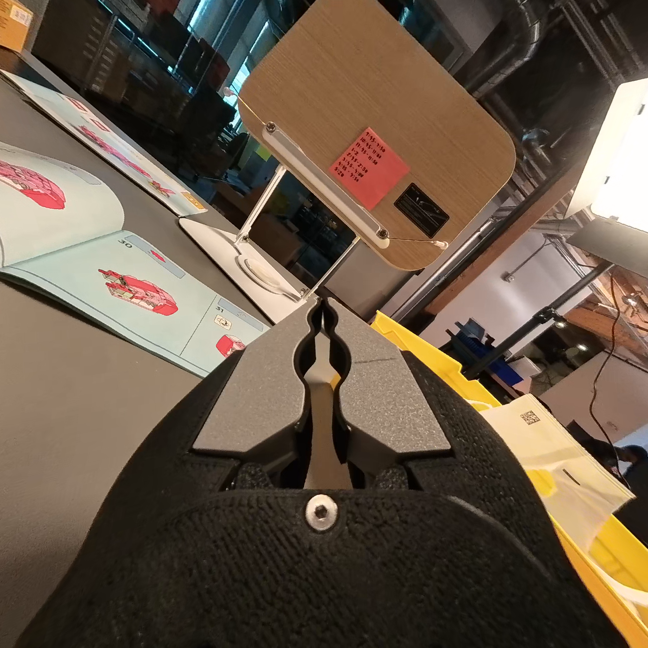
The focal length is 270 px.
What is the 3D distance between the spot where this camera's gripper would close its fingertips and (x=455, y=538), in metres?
0.120

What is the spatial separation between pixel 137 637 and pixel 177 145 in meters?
4.566

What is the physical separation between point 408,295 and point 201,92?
380.9 cm

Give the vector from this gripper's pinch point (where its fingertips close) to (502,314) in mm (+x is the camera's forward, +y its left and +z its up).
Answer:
(4653, -3154, 162)

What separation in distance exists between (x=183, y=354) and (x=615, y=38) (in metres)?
3.391

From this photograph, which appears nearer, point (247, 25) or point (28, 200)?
point (28, 200)

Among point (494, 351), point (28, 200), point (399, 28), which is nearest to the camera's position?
point (28, 200)

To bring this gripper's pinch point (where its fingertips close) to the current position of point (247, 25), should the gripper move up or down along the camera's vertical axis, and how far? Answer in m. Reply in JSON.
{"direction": "up", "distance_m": 4.475}

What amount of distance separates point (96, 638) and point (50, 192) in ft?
0.796

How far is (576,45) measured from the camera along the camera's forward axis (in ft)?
7.080

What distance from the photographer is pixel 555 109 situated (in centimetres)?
257.9

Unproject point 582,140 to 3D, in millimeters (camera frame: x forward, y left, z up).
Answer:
(2487, -2360, 1675)

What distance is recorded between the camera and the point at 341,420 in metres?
0.074

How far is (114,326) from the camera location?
169mm

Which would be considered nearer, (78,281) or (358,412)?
(358,412)

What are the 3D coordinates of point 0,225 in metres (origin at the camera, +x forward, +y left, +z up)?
(0.143, 0.171, 0.052)

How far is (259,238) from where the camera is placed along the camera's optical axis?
9.001 feet

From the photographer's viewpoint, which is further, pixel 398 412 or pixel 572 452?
pixel 572 452

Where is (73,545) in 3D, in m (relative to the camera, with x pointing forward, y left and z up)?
(0.095, 0.087, -0.077)

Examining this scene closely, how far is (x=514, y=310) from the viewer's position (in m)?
4.802

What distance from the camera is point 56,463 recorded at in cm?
10.7

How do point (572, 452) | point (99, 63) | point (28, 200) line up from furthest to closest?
point (99, 63) > point (572, 452) > point (28, 200)

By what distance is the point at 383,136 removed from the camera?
14.20 inches

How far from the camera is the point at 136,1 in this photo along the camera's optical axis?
2.483m

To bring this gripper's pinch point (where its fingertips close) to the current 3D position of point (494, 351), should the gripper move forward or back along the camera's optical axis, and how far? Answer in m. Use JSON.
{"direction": "forward", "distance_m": 0.522}

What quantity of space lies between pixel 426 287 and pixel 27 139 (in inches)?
187.53

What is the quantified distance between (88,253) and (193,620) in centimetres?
23.8
